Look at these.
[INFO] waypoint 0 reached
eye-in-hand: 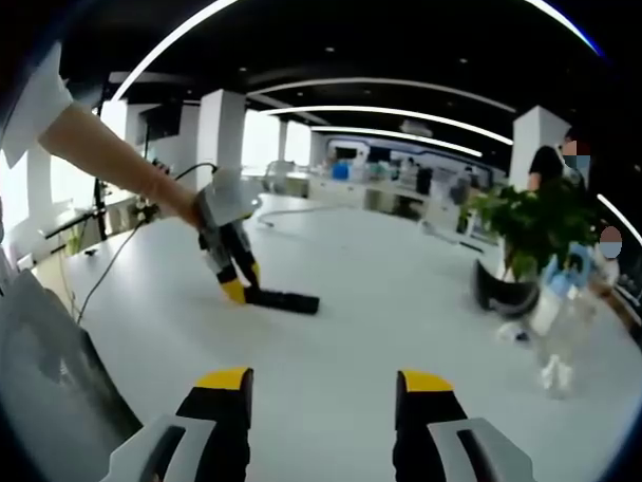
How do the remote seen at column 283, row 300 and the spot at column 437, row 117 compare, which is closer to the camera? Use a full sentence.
The nearer to the camera, of the remote seen at column 283, row 300 and the spot at column 437, row 117, is the remote seen at column 283, row 300.

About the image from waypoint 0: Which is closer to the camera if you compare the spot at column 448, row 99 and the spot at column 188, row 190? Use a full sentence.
Weighing the spot at column 448, row 99 against the spot at column 188, row 190 for camera distance, the nearer is the spot at column 188, row 190.

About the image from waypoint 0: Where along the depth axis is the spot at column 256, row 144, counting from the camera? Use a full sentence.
From the lens, the spot at column 256, row 144 is about 4.22 meters away.

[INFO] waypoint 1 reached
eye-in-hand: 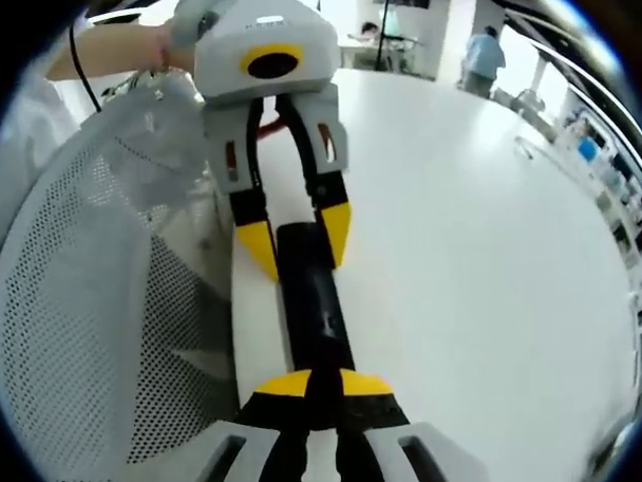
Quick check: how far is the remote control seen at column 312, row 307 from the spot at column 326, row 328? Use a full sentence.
The spot at column 326, row 328 lies at a distance from the remote control seen at column 312, row 307 of about 0.02 meters.

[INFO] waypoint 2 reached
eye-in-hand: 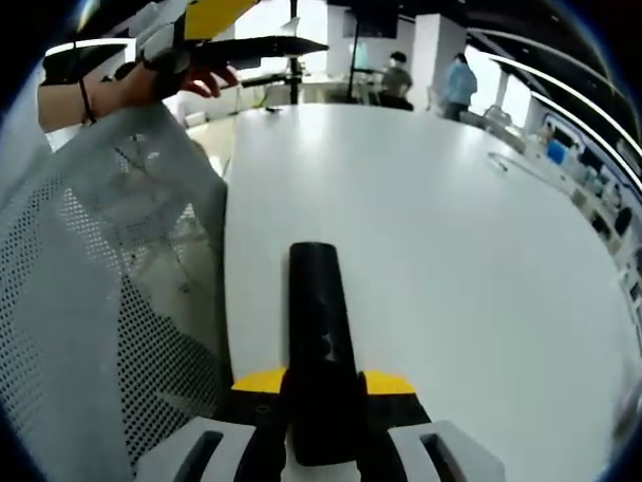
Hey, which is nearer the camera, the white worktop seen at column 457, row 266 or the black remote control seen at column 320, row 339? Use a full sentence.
Out of the white worktop seen at column 457, row 266 and the black remote control seen at column 320, row 339, closest to the camera is the black remote control.

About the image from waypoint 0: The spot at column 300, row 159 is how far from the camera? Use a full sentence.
The spot at column 300, row 159 sits 5.06 meters from the camera.

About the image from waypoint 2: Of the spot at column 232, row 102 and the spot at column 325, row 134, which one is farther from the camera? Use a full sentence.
Ranking the spot at column 325, row 134 and the spot at column 232, row 102 by depth, the farther comes out as the spot at column 232, row 102.

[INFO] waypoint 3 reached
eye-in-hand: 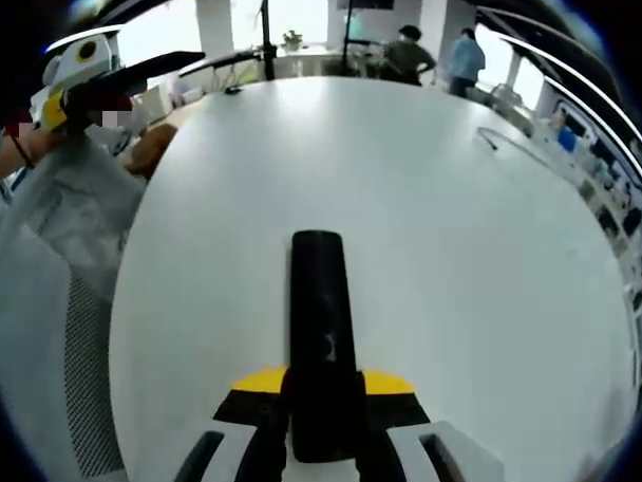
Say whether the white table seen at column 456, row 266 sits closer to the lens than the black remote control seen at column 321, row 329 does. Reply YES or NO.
NO.

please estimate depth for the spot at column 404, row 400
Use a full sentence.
The estimated depth of the spot at column 404, row 400 from the camera is 0.07 meters.

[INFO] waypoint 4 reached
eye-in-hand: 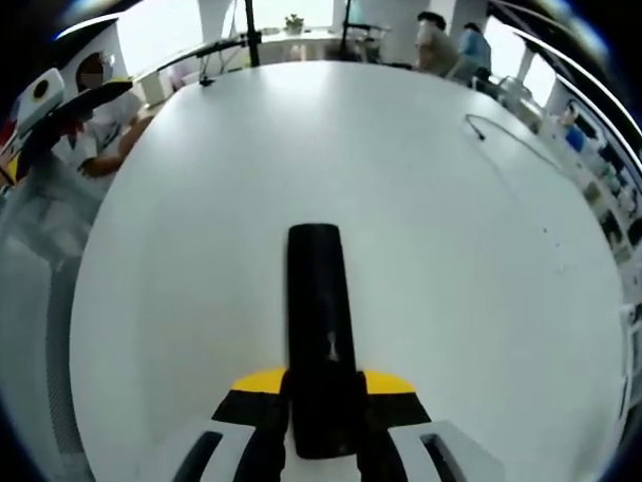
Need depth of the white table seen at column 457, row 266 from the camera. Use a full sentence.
The range from the camera to the white table seen at column 457, row 266 is 0.16 meters.

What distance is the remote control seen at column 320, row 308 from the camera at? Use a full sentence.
As far as I can tell, the remote control seen at column 320, row 308 is 0.12 meters from the camera.

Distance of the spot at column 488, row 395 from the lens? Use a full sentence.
Seen from the camera, the spot at column 488, row 395 lies at a depth of 0.10 meters.

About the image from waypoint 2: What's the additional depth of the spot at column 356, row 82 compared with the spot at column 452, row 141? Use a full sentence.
Subtracting the depth of the spot at column 452, row 141 from that of the spot at column 356, row 82 gives 1.22 meters.

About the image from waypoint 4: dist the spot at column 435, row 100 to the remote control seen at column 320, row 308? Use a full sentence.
The distance from the spot at column 435, row 100 to the remote control seen at column 320, row 308 is 0.51 meters.

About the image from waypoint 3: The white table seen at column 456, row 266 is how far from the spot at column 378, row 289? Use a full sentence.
The distance from the spot at column 378, row 289 to the white table seen at column 456, row 266 is 0.08 meters.

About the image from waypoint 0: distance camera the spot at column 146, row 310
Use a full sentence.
The spot at column 146, row 310 has a depth from the camera of 0.28 meters.

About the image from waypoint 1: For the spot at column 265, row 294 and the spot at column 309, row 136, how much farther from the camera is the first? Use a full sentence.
With the spot at column 309, row 136 set to zero depth, the spot at column 265, row 294 sits at 0.03 meters.

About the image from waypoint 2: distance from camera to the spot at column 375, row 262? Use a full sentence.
The spot at column 375, row 262 sits 0.18 meters from the camera.

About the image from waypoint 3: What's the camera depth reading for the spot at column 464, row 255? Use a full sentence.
The spot at column 464, row 255 appears at a camera distance of 0.17 meters.

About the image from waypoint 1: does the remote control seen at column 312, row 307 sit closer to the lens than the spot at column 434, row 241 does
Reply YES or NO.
YES.

